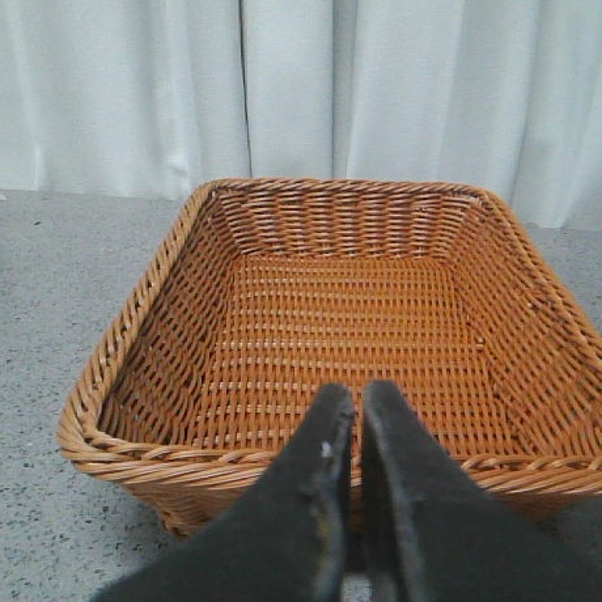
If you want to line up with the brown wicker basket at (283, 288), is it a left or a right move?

left

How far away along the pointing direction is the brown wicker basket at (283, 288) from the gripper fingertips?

approx. 0.342m

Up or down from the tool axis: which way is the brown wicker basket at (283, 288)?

down

